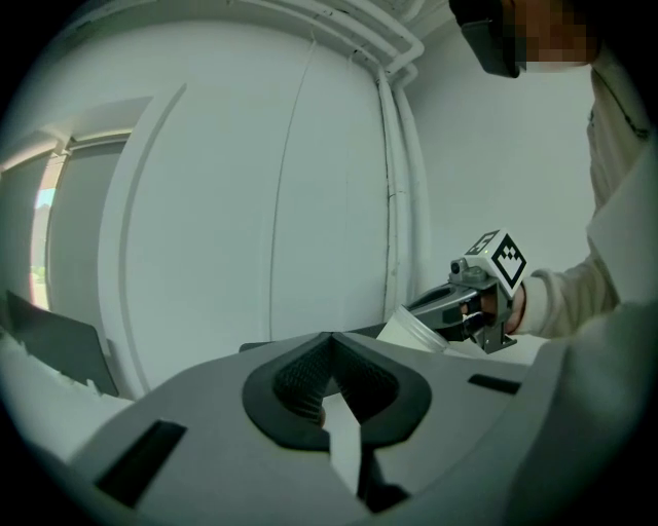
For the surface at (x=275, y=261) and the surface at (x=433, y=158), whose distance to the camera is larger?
the surface at (x=433, y=158)

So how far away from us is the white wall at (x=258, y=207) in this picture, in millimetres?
about 440 mm

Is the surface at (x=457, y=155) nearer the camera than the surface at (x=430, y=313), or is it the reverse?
the surface at (x=430, y=313)

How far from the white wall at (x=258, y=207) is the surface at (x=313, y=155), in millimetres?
about 307 mm

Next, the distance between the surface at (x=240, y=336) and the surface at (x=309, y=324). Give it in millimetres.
about 232 mm

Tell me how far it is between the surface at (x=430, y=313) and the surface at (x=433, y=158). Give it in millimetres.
about 1270 mm

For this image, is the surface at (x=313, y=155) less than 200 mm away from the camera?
no

